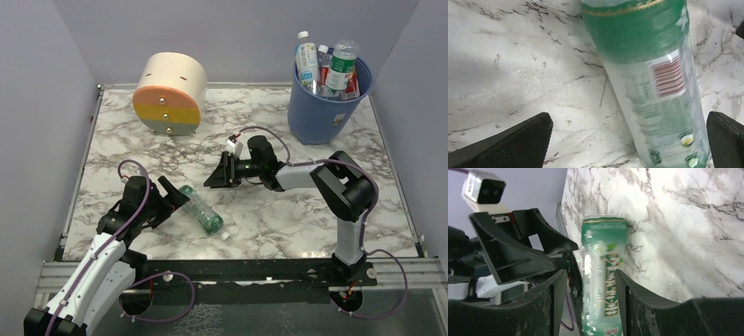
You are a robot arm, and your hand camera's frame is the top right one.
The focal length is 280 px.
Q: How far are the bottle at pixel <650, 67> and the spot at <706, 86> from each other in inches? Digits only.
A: 6.4
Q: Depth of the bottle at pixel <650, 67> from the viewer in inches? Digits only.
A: 6.3
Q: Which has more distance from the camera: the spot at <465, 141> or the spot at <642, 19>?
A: spot at <465, 141>
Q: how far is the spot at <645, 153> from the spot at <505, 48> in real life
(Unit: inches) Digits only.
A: 4.9
